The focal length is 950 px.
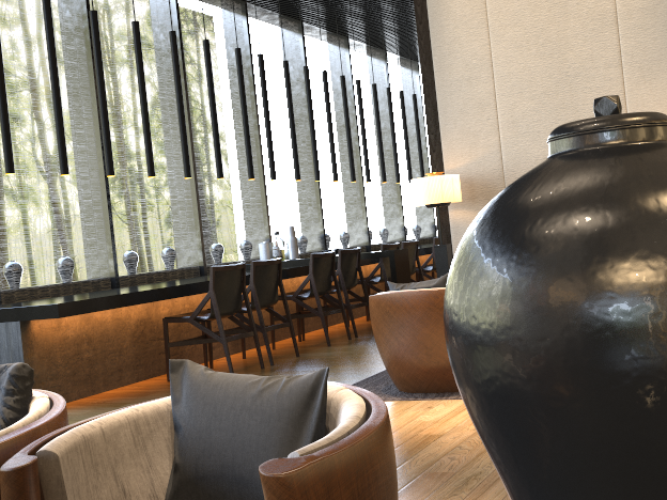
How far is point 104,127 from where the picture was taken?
7148mm

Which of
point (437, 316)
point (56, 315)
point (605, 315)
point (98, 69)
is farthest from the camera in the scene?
point (98, 69)

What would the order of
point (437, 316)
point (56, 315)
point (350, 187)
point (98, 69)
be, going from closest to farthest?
point (437, 316) → point (56, 315) → point (98, 69) → point (350, 187)

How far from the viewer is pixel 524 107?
7.25 m

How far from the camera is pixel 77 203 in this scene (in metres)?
27.8

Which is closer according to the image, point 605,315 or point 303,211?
point 605,315

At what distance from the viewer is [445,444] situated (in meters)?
4.04

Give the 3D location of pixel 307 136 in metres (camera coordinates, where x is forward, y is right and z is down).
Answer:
(12.98, -0.36, -1.56)

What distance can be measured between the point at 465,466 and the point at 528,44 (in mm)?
4409

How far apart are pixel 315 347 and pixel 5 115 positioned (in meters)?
3.35

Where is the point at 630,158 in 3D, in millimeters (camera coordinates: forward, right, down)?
(726, 227, -70)

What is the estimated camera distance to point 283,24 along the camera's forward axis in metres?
12.6

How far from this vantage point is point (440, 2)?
7491 millimetres

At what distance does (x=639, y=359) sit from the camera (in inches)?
25.7

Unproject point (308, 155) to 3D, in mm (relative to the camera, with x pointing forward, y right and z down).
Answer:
(12986, -345, -1299)

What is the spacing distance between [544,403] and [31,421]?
5.82 feet

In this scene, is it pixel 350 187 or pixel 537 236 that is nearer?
pixel 537 236

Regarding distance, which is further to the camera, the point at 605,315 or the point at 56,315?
the point at 56,315

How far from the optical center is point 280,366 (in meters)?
7.21

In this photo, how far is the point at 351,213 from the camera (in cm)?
1440

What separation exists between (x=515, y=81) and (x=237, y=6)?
17.2 ft

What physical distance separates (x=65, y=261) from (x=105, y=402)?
2.44 metres

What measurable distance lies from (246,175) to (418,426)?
7.58m
